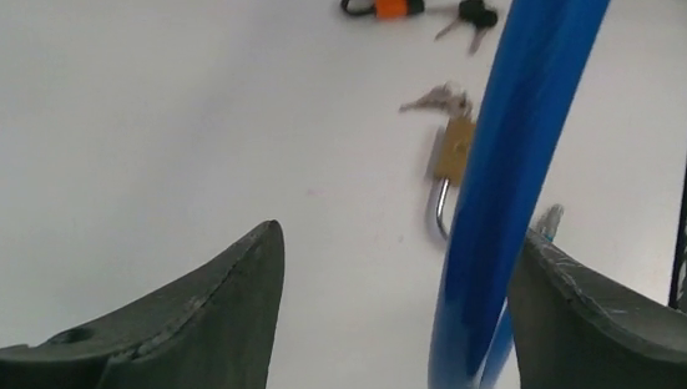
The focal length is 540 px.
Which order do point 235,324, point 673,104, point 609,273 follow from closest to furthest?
point 235,324
point 609,273
point 673,104

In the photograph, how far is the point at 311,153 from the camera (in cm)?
41.7

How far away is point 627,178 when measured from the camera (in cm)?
37.4

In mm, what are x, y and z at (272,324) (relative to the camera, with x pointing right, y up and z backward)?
(-17, -32, -137)

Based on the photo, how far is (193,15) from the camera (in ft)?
1.64

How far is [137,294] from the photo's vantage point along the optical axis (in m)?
0.38

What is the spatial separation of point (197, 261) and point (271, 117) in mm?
126

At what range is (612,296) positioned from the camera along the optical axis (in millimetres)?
88

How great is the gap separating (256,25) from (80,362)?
1.517 feet

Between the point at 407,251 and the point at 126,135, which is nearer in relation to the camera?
the point at 407,251

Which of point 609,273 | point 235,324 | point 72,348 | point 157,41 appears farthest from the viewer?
point 157,41

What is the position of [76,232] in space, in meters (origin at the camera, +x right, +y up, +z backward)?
(-0.192, -0.027, -0.411)

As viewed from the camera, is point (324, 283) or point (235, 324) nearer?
point (235, 324)

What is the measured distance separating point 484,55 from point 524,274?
357 mm

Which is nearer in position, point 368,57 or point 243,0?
point 368,57

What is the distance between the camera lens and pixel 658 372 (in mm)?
58

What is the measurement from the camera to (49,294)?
1.284 ft

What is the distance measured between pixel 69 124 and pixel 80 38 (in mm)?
96

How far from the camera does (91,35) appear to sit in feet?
1.65

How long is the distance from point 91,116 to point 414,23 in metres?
0.28

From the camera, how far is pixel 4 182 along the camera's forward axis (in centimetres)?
43.9

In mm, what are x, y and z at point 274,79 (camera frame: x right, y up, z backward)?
(-56, 97, -455)

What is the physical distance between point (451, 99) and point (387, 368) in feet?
0.69
